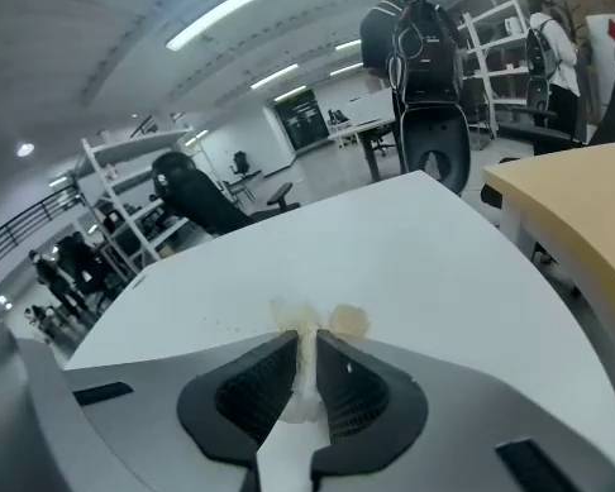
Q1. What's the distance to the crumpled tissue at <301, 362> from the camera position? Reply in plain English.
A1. The crumpled tissue at <301, 362> lies at roughly 4.3in from the camera.

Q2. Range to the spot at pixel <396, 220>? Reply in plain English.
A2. From the lens, the spot at pixel <396, 220> is about 7.8in away.

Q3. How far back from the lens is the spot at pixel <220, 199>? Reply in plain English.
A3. From where the picture was taken, the spot at pixel <220, 199> is about 33.0in away.

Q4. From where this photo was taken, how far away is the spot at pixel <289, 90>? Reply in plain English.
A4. The spot at pixel <289, 90> is at a depth of 178.2in.

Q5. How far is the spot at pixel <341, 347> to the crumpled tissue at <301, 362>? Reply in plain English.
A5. The real-world distance between the spot at pixel <341, 347> and the crumpled tissue at <301, 362> is approximately 1.5in.

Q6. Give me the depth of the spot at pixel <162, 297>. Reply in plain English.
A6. The range from the camera to the spot at pixel <162, 297> is 11.2in.

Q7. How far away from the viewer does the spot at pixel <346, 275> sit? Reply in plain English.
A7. In this image, the depth of the spot at pixel <346, 275> is roughly 6.6in.

